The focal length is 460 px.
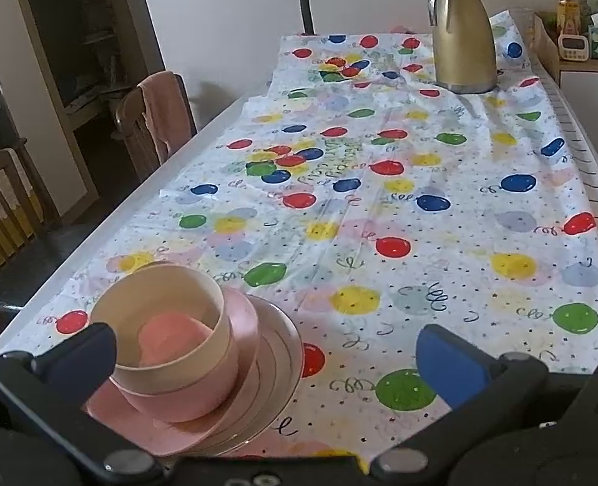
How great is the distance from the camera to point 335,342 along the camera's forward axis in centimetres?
43.9

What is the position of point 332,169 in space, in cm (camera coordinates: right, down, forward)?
(5.3, -11.6, 73.1)

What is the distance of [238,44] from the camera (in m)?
1.462

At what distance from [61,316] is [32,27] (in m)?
2.216

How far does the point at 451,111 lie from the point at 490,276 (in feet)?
1.560

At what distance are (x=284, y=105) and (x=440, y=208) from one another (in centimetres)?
54.1

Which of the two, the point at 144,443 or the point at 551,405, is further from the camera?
the point at 144,443

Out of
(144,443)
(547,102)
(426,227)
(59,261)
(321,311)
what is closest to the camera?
(144,443)

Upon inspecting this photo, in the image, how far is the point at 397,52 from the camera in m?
1.128

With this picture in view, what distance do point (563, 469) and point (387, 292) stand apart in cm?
43.6

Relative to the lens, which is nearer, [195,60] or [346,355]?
[346,355]

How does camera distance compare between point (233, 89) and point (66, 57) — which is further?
point (66, 57)

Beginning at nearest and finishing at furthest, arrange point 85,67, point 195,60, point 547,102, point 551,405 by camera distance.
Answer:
point 551,405 < point 547,102 < point 195,60 < point 85,67

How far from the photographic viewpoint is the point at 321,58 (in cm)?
117.5

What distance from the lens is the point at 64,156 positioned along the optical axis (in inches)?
92.15

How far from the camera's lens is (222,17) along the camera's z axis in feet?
4.638

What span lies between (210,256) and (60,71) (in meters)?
3.230

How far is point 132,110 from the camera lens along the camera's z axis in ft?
4.302

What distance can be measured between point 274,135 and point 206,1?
824 millimetres

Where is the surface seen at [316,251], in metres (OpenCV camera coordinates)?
(0.021, 0.010, 0.562)

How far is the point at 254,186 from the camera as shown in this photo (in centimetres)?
73.4

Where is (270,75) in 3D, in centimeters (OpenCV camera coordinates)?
(-9.2, -56.3, 149.2)

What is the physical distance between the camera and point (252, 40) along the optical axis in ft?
4.706
